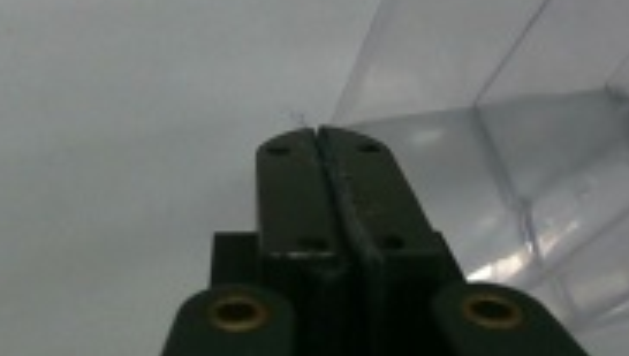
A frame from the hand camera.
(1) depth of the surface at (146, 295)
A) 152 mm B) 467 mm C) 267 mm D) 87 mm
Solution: A) 152 mm
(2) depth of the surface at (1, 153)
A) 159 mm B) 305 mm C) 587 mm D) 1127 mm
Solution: A) 159 mm
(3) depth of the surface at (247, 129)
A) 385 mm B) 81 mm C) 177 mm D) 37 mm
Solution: C) 177 mm
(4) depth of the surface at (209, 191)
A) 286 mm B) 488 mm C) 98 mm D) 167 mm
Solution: D) 167 mm
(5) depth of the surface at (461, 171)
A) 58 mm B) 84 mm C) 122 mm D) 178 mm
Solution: D) 178 mm
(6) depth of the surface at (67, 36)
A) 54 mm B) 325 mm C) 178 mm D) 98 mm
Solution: C) 178 mm
